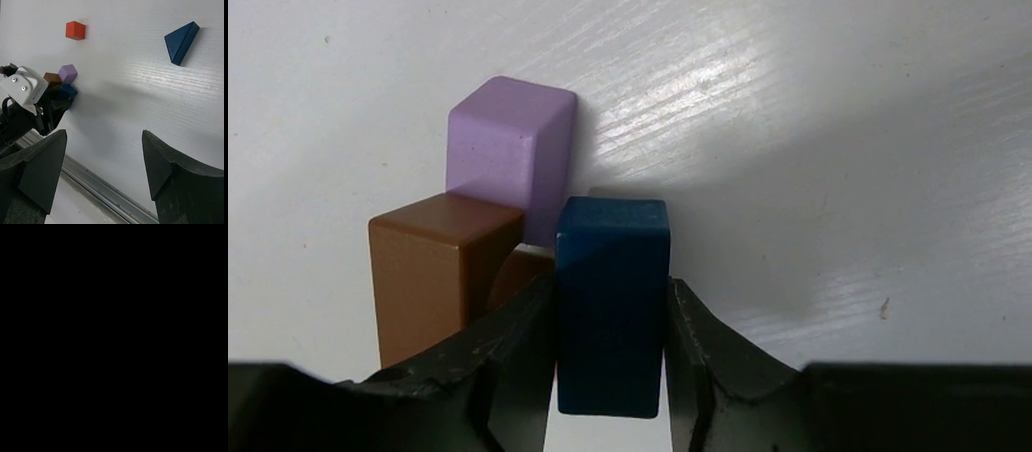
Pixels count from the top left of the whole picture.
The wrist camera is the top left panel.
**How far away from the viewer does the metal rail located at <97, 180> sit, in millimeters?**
Approx. 395 millimeters

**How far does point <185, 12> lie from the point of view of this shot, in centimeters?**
Approx. 26.0 centimeters

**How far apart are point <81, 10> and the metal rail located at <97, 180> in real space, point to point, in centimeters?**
Approx. 37.1 centimeters

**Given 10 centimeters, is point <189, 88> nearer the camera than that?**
Nope

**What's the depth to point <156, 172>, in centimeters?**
Approx. 10.2 centimeters

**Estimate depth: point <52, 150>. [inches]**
Approx. 4.5 inches

